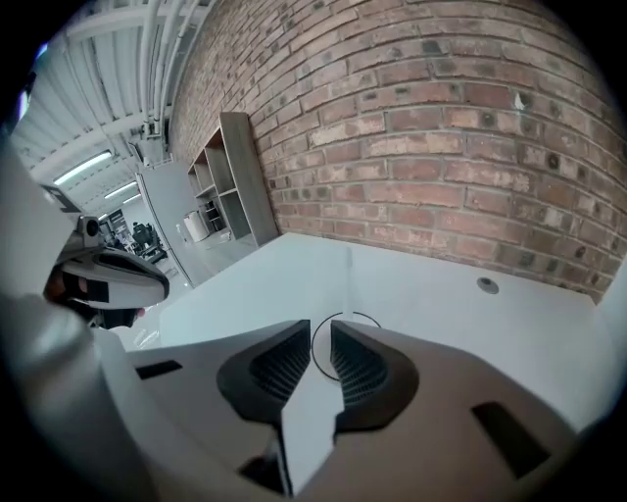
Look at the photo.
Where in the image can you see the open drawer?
open drawer not visible
I'd like to know the distance between pixel (373, 184) and pixel (338, 297). Answer in cm.
roughly 29.6 cm
Which is closer: the brick wall at (441, 148), pixel (188, 323)?
the brick wall at (441, 148)
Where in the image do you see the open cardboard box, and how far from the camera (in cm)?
not in view
How far apart are pixel (215, 309) and pixel (415, 330) in real space, point to point? Answer in cm.
roughly 44.5 cm
